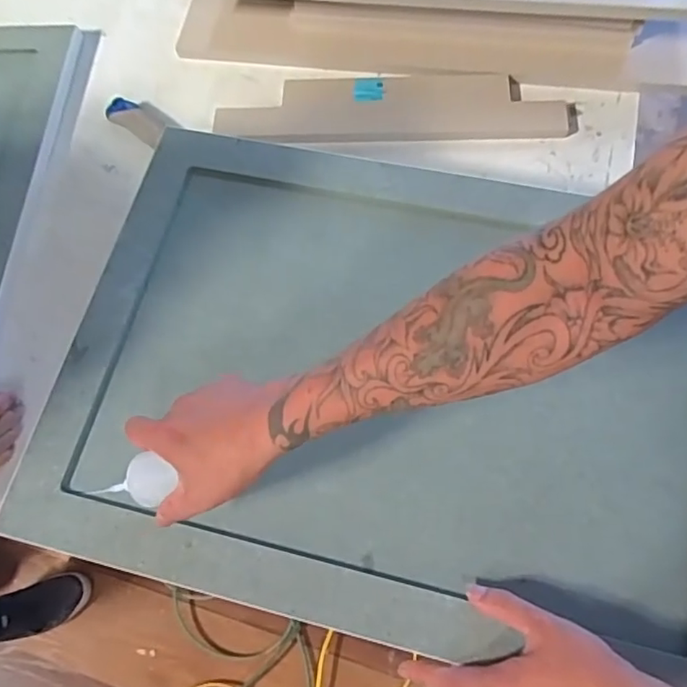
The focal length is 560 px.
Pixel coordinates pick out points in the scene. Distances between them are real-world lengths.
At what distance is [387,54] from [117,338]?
0.61 meters

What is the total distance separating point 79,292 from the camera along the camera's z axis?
2.460 feet

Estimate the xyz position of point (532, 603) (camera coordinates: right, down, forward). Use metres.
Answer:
(0.153, 0.212, 0.457)

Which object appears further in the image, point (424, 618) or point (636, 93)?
point (636, 93)

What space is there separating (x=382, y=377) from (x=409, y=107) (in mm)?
535

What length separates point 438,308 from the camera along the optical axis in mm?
359

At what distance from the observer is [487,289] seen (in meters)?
0.34

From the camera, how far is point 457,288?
0.35 m

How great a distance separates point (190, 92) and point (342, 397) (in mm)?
649

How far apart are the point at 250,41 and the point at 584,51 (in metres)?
0.49

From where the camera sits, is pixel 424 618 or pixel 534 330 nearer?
pixel 534 330

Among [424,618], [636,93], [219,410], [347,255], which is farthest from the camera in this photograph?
[636,93]

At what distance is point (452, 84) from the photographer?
0.80 metres

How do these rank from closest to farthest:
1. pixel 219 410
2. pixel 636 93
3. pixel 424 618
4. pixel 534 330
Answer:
pixel 534 330
pixel 219 410
pixel 424 618
pixel 636 93

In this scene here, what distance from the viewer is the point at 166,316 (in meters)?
0.59

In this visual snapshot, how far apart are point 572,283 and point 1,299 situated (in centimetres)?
67.4

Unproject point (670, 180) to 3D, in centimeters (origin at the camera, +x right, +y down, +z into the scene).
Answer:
(14.8, -7.4, 25.4)

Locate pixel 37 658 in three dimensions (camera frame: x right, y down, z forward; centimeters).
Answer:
(-68.5, 70.6, 126.0)

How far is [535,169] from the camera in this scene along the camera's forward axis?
767mm

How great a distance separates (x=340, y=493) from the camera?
0.52 m

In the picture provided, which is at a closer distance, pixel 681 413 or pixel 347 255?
pixel 681 413

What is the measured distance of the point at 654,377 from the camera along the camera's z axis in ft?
1.76

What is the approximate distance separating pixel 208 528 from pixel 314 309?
0.24 meters
